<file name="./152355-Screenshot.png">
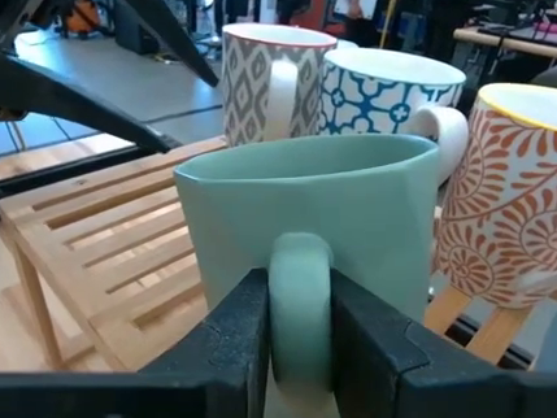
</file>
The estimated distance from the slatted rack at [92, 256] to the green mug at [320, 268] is 190 millimeters.
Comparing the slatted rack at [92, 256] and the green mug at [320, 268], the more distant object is the slatted rack.
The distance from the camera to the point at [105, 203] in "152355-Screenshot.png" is 291 millimeters.
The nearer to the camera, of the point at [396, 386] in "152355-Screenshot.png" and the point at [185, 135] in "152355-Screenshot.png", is the point at [396, 386] in "152355-Screenshot.png".
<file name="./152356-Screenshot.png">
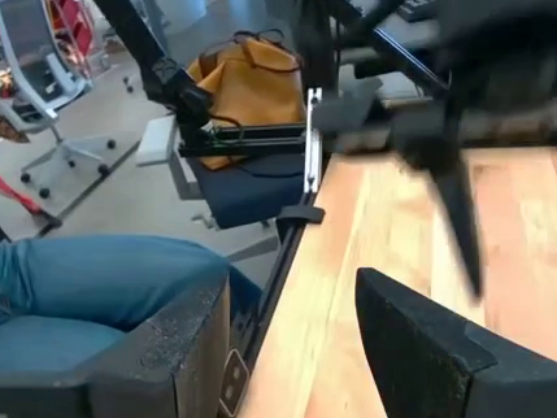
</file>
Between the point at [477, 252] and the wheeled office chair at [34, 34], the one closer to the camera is the point at [477, 252].
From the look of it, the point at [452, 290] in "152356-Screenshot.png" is 417 millimeters from the camera.
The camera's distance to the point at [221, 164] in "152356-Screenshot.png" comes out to 1264 millimeters.
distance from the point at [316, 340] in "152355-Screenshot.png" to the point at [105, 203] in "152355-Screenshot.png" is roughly 245 millimeters
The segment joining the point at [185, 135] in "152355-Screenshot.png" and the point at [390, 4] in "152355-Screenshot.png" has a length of 1487 millimeters.
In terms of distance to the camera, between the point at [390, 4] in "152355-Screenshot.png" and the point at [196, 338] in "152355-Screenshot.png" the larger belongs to the point at [390, 4] in "152355-Screenshot.png".
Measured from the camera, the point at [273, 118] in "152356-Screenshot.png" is 1295 millimeters away.
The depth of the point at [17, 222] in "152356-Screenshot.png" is 2290 millimeters.
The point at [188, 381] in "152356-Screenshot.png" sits 65 millimeters from the camera.
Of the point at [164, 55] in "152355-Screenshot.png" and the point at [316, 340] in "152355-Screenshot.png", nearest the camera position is the point at [316, 340] in "152355-Screenshot.png".
